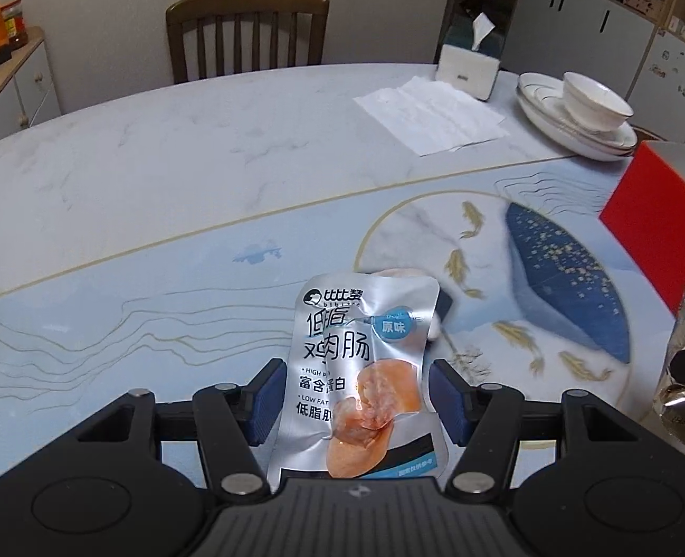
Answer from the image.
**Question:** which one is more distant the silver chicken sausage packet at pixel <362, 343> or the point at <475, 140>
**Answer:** The point at <475, 140>

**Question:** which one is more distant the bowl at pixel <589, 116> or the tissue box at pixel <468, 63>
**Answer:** The tissue box

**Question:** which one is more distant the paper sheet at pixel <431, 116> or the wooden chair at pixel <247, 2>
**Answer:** The wooden chair

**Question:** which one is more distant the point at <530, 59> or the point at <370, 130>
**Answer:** The point at <530, 59>

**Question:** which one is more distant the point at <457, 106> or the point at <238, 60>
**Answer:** The point at <238, 60>

